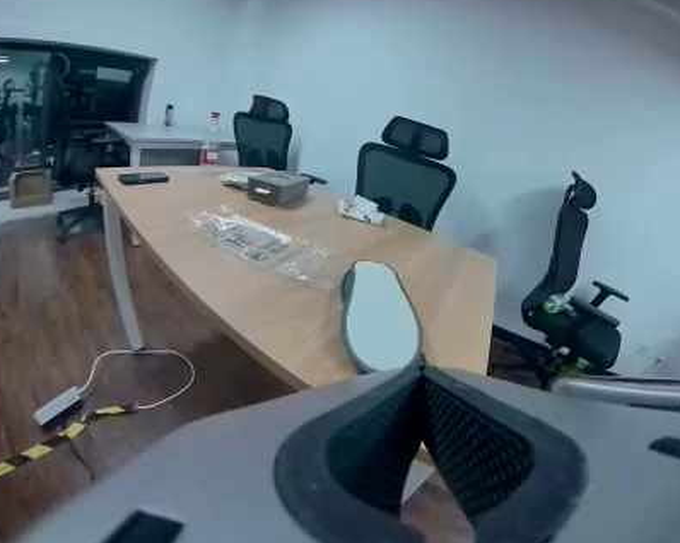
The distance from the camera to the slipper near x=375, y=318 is 35 centimetres.
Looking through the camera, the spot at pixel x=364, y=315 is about 35 centimetres away.
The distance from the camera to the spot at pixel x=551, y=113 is 102 centimetres.
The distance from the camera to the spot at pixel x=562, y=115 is 98 centimetres.
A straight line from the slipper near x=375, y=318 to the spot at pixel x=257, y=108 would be 190 centimetres long.
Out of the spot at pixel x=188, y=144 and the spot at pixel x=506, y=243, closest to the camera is the spot at pixel x=506, y=243.
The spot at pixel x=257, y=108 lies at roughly 167 centimetres from the camera.
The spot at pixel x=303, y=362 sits 31 centimetres from the camera.
